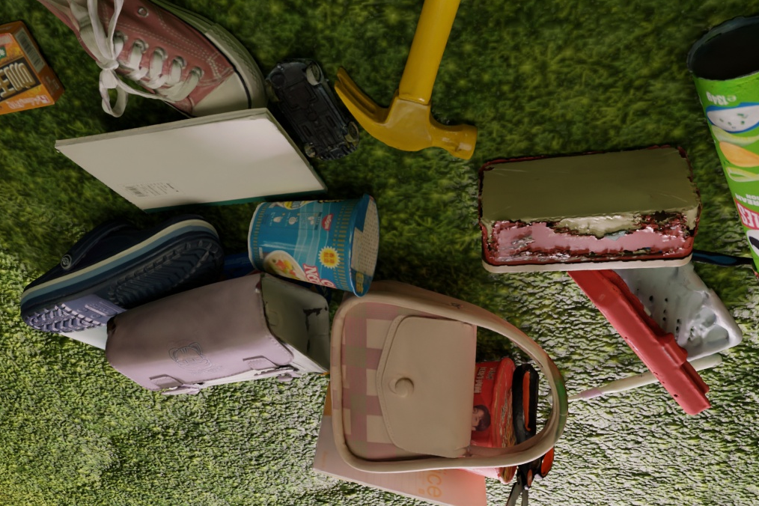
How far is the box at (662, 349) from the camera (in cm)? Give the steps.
Edges: (569, 272), (709, 405)
Actual size across the view ~ 18.6 cm
Apparent size = sqrt((709 - 569)**2 + (405 - 272)**2) = 193 px
Focal length ~ 690 px
Distance from the camera = focal length * actual size / apparent size = 690 * 18.6 / 193 = 66.5 cm
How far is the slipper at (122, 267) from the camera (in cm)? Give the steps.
Edges: (20, 313), (215, 227)
Actual size across the view ~ 23.1 cm
Apparent size = sqrt((215 - 20)**2 + (313 - 227)**2) = 213 px
Distance from the camera = focal length * actual size / apparent size = 690 * 23.1 / 213 = 74.8 cm
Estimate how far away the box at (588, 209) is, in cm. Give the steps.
Edges: (479, 219), (700, 203)
Actual size across the view ~ 18.6 cm
Apparent size = sqrt((700 - 479)**2 + (219 - 203)**2) = 222 px
Distance from the camera = focal length * actual size / apparent size = 690 * 18.6 / 222 = 57.8 cm
